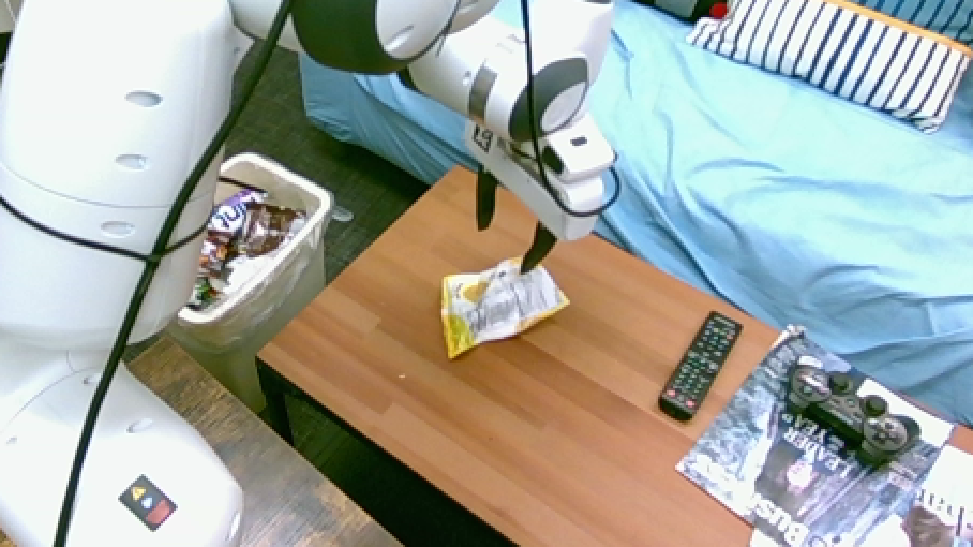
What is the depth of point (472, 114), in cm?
78.7
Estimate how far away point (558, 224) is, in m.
0.894
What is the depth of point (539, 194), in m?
0.910
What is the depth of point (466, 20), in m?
0.577
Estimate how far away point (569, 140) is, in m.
0.856
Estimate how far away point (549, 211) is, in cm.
90.1
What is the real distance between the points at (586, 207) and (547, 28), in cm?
20.2
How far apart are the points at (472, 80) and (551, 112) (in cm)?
7.9
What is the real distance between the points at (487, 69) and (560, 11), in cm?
9.0
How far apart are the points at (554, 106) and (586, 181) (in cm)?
13.0
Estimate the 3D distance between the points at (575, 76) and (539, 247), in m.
0.250
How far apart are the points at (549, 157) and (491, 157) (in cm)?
12.3
